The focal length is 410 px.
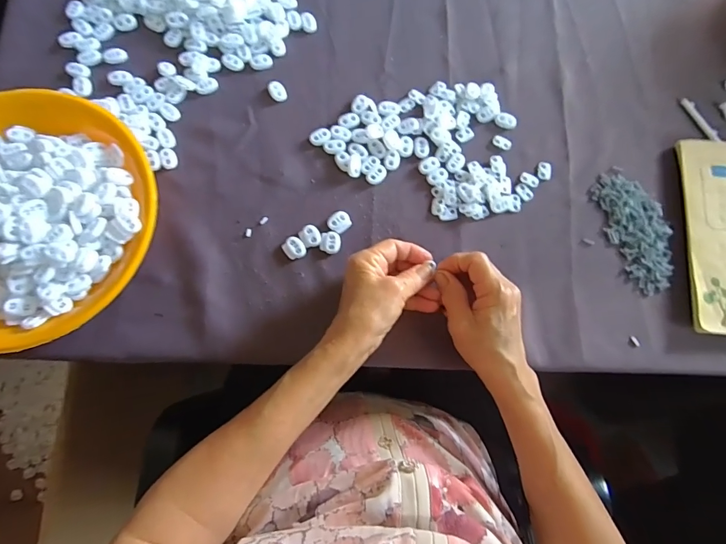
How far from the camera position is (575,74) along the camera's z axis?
0.474 meters

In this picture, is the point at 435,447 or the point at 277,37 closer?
the point at 435,447

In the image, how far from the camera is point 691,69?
493 millimetres

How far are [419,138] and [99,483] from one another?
2.172ft

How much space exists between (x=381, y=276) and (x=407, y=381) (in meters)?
0.333

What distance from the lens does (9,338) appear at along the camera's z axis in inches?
13.62

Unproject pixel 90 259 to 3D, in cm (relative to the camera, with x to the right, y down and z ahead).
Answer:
(-24.3, -1.1, 36.4)

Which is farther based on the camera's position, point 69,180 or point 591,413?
point 591,413

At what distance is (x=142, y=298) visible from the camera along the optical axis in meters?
0.392

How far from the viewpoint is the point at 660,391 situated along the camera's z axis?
2.461 ft

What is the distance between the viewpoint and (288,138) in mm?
435

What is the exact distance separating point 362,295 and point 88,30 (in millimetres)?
439

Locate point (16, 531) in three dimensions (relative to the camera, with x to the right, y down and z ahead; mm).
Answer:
(-775, 581, 911)

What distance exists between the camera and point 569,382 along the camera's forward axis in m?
0.889

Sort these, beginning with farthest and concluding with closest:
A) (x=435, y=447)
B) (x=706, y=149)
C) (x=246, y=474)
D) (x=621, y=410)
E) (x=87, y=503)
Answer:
(x=621, y=410)
(x=87, y=503)
(x=706, y=149)
(x=435, y=447)
(x=246, y=474)

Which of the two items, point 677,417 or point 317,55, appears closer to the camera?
point 317,55

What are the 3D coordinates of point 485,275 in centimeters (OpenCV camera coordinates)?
(10.4, 0.3, 34.9)

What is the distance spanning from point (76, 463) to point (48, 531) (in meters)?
0.087

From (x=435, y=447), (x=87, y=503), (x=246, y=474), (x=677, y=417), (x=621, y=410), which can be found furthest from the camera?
(x=621, y=410)

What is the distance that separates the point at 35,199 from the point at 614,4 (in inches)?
26.43

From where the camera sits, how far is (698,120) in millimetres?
466

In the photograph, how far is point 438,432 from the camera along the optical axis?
1.264ft

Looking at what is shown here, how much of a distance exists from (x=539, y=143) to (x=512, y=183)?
0.195 ft
